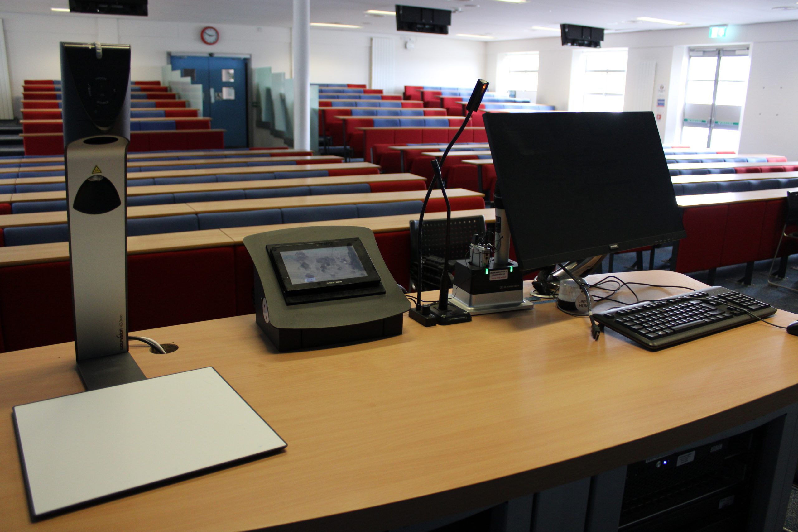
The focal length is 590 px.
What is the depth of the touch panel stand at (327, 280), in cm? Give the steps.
Endpoints: (256, 322), (407, 299)
True size ~ 34.2 cm
Apparent size = sqrt((407 - 256)**2 + (322 - 299)**2) = 153 px
Depth = focal length * true size / apparent size = 590 * 34.2 / 153 = 131.9 cm
